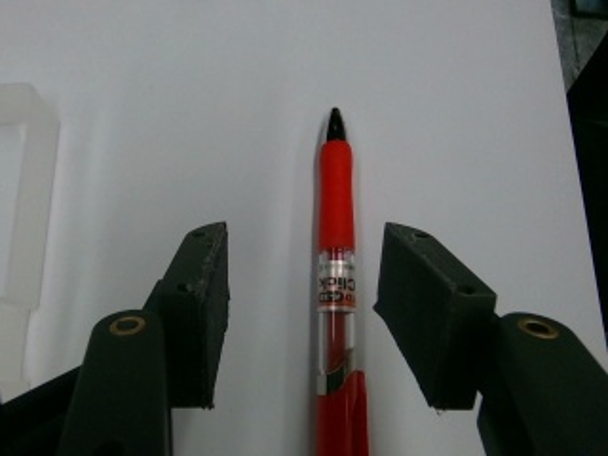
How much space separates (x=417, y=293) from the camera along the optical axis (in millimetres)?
84

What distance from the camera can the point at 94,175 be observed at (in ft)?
0.47

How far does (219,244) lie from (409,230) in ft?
0.14

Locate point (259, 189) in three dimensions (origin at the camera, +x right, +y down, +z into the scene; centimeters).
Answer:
(-1.6, -1.4, 14.6)

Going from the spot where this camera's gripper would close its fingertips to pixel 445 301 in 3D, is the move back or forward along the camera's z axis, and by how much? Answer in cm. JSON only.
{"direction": "back", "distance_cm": 4.0}

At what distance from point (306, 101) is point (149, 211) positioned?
0.237ft

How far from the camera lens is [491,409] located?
6.9cm

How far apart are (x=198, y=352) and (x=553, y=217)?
133 millimetres

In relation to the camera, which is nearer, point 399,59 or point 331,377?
point 331,377

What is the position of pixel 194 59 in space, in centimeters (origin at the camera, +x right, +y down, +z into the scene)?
(-4.4, -6.8, 16.2)

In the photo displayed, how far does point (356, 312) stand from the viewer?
0.13 meters

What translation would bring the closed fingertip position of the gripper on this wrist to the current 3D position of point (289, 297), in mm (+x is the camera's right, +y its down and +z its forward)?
(-5, 15, 20)

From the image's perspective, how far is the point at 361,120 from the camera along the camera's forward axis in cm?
15.8

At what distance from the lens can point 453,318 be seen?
73 mm

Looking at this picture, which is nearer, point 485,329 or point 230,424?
point 485,329

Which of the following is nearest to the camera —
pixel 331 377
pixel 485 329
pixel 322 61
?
pixel 485 329

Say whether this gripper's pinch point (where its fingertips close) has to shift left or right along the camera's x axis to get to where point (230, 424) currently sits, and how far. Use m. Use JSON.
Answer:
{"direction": "left", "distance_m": 0.022}

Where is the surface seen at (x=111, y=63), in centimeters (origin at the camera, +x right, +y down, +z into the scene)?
(-7.8, -6.6, 15.9)

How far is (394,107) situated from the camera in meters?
0.16

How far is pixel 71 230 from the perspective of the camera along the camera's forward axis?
13.6 cm

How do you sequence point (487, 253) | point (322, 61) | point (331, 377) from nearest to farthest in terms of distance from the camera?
point (331, 377) → point (487, 253) → point (322, 61)

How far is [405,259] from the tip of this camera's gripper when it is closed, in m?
0.03

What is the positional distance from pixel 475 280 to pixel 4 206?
0.15 meters

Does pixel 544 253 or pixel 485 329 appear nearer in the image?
pixel 485 329

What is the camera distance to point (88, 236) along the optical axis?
0.446ft

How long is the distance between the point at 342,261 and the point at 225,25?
0.366ft

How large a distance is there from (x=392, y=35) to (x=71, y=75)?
0.13 m
